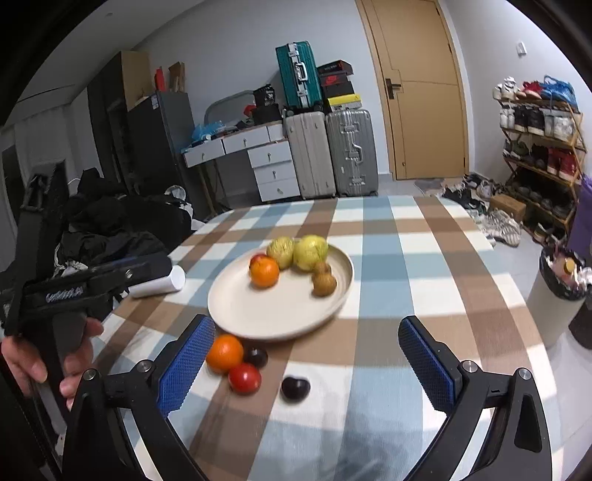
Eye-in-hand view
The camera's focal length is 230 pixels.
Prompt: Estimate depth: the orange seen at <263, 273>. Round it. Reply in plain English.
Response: That's 0.3 m.

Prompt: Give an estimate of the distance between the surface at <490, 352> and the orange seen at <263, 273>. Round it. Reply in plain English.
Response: I'd say 0.3 m.

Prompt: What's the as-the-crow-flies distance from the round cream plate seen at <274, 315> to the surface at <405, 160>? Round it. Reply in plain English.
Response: I get 2.3 m.

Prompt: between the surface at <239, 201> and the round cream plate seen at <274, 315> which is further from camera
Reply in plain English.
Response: The surface at <239, 201> sits farther back.

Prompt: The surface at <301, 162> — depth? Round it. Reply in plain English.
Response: 1.7 m or so.

